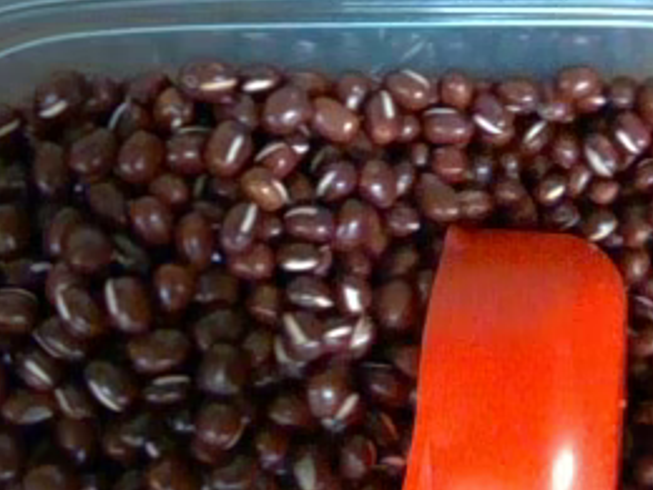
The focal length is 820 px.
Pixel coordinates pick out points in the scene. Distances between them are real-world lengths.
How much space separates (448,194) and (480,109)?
0.015 meters

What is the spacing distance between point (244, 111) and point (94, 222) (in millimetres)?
27

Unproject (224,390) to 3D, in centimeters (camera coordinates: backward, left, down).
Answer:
(-11.6, 1.4, 2.1)

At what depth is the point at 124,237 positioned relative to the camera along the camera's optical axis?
0.117 meters

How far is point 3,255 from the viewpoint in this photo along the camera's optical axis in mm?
117

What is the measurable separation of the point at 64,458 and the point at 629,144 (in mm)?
97

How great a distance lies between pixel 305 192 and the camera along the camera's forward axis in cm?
12.3

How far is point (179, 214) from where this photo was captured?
120 millimetres

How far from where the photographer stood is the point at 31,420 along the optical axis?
0.379 ft

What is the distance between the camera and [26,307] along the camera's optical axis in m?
0.115

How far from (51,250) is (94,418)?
0.079ft

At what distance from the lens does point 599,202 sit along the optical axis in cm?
12.8

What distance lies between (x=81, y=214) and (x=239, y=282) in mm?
24

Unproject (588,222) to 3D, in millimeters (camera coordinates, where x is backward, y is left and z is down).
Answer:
(-127, -42, -4)

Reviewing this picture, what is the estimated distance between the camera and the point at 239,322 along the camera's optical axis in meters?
0.119

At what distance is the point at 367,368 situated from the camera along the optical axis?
123mm

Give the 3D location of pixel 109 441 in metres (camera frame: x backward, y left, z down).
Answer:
(-0.115, 0.030, 0.027)
